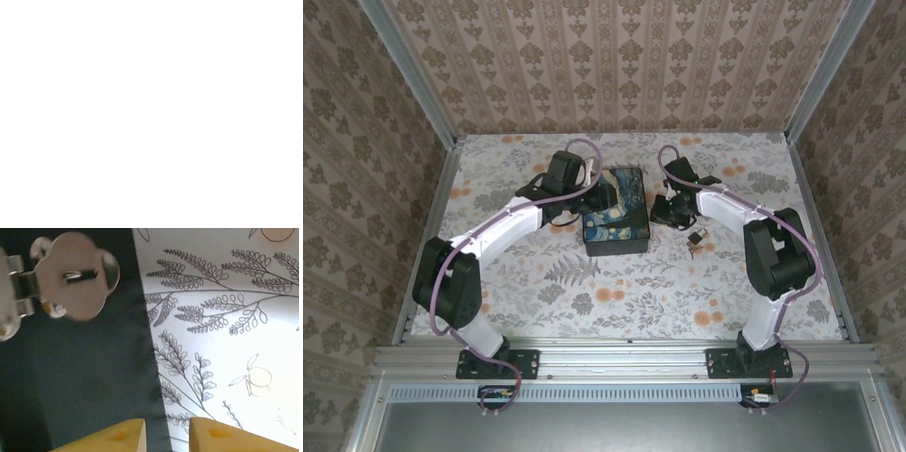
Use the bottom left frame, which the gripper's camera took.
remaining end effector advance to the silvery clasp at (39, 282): 0.009 metres
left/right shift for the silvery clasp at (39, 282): Left 0.033 metres
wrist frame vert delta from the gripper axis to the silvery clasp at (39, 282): Up 0.043 metres
